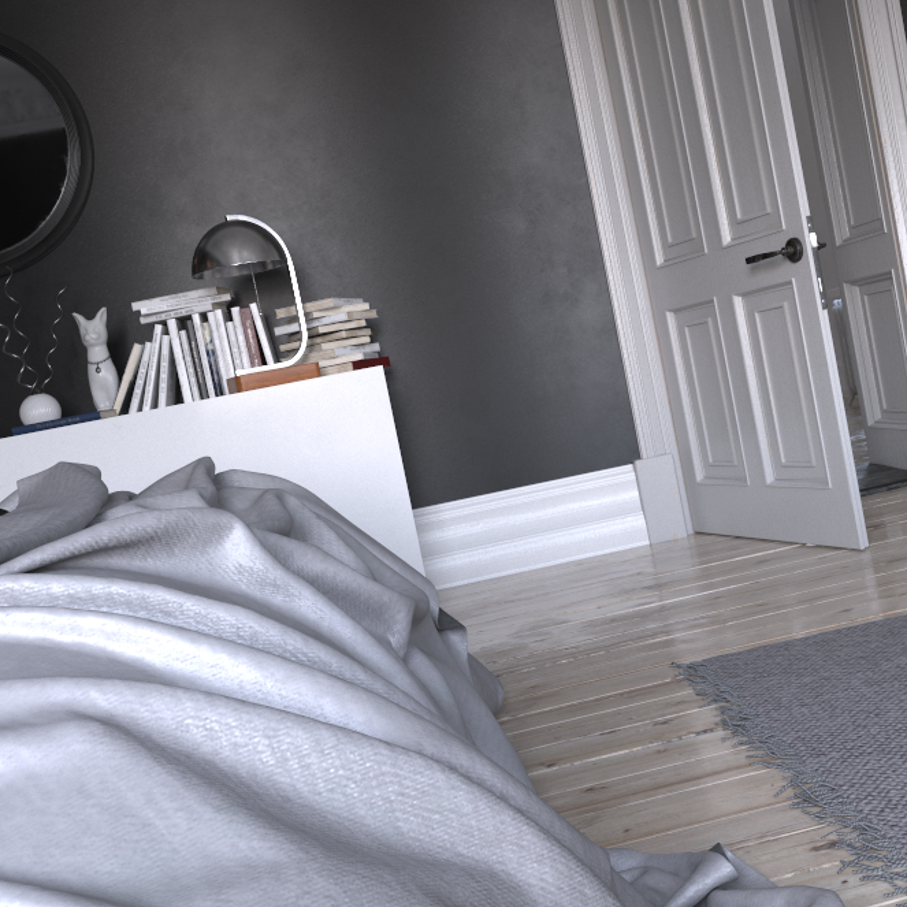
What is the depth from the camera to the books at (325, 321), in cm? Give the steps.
Edges: (276, 334), (375, 311)
True size parallel to the image plane ≈ 37.1 cm
Apparent size = sqrt((375 - 276)^2 + (334 - 311)^2) = 102 px
Focal length ≈ 1210 px
Distance from the camera = focal length * true size / apparent size = 1210 * 37.1 / 102 = 440.1 cm
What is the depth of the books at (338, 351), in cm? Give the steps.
Edges: (305, 357), (380, 349)
True size parallel to the image plane ≈ 27.3 cm
Apparent size = sqrt((380 - 305)^2 + (357 - 349)^2) = 75 px
Distance from the camera = focal length * true size / apparent size = 1210 * 27.3 / 75 = 440.4 cm
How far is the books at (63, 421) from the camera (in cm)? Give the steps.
Edges: (12, 432), (113, 411)
True size parallel to the image plane ≈ 34.2 cm
Apparent size = sqrt((113 - 12)^2 + (432 - 411)^2) = 103 px
Distance from the camera = focal length * true size / apparent size = 1210 * 34.2 / 103 = 401.8 cm
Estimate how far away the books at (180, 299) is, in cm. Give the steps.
Edges: (131, 307), (229, 291)
True size parallel to the image plane ≈ 35.8 cm
Apparent size = sqrt((229 - 131)^2 + (307 - 291)^2) = 99 px
Distance from the camera = focal length * true size / apparent size = 1210 * 35.8 / 99 = 437.6 cm
